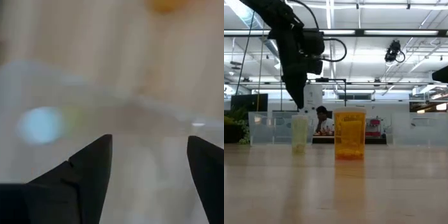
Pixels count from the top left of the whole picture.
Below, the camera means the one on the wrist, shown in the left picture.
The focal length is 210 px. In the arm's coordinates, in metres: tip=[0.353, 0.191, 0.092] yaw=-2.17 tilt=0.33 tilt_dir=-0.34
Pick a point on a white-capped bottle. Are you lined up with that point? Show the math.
White-capped bottle: pixel (41, 124)
Where the gripper would land: (154, 126)
Offset right in the image ~ -0.115 m
Offset up in the image ~ 0.003 m
Image right, in the arm's axes = (cos(yaw), sin(yaw)) = (cos(-2.17), sin(-2.17)) = (-0.564, -0.826)
Image up, in the arm's axes = (-sin(yaw), cos(yaw)) = (0.826, -0.564)
Move = offset right * image right + offset up * image up = -0.115 * (-0.564, -0.826) + 0.003 * (0.826, -0.564) = (0.067, 0.093) m
New position = tip + move = (0.353, 0.191) + (0.067, 0.093) = (0.420, 0.284) m
Distance to move = sqrt(0.067**2 + 0.093**2) = 0.115 m
Lined up (within 0.02 m)? 0.115 >= 0.02, so no
